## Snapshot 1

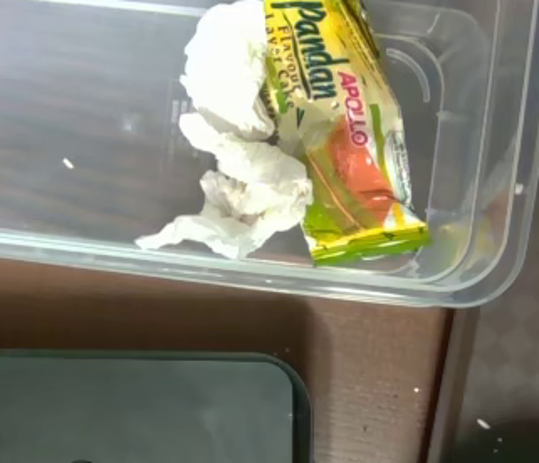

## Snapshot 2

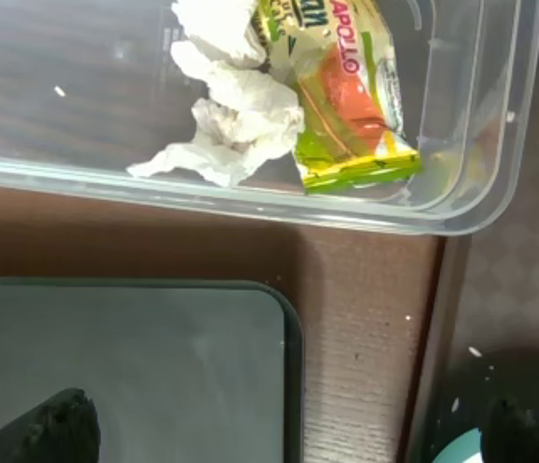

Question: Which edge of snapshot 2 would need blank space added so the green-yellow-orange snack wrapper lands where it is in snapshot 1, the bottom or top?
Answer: top

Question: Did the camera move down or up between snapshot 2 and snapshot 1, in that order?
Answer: up

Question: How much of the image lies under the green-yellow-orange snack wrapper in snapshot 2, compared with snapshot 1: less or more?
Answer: more

